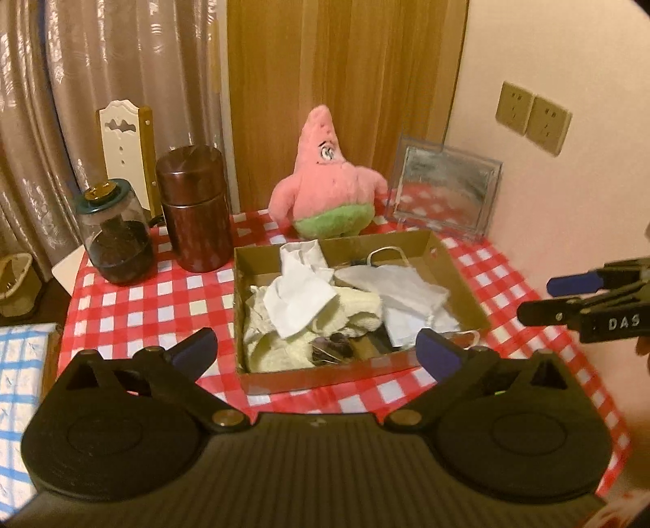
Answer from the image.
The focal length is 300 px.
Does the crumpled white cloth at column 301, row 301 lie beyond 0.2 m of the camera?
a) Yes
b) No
a
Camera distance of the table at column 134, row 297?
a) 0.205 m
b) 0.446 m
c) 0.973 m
b
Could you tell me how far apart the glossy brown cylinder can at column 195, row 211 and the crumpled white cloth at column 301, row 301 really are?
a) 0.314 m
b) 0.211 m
b
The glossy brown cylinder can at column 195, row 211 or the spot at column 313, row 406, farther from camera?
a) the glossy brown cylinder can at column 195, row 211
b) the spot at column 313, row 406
a
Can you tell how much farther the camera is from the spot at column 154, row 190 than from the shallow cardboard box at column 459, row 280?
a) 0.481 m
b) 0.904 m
a
